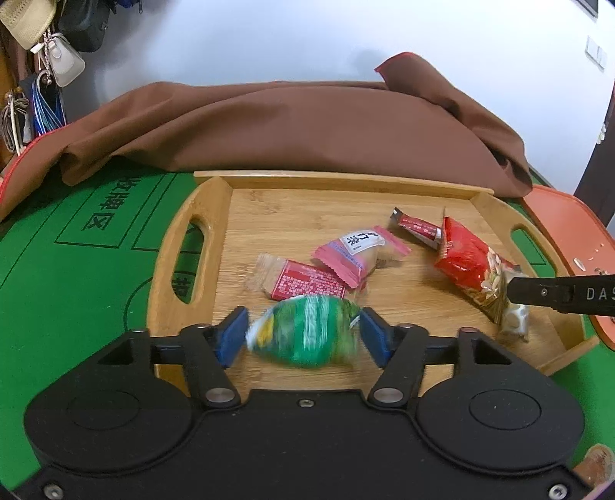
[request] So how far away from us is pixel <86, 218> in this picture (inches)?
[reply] I'd estimate 10.0 in.
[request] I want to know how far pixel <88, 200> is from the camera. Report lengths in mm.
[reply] It's 276 mm away.
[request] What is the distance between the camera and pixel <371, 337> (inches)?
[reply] 4.8 in, roughly.
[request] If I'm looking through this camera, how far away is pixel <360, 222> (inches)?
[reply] It's 10.5 in away.
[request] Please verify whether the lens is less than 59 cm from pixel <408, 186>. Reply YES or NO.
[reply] YES
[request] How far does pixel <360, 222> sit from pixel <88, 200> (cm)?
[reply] The distance is about 32.1 cm.
